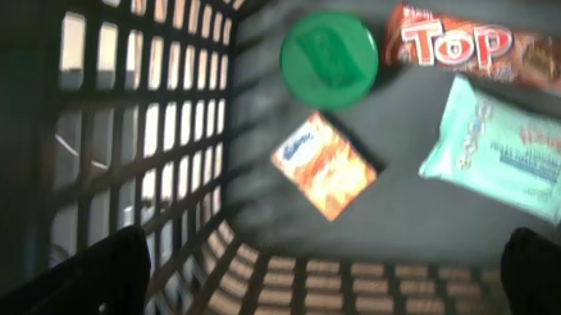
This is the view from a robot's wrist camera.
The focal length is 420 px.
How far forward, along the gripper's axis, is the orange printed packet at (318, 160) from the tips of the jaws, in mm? 205 millimeters ahead.
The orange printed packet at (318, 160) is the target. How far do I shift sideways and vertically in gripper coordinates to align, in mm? It's 4 millimeters left and 113 millimeters down.
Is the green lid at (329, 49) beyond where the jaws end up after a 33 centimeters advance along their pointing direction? No.
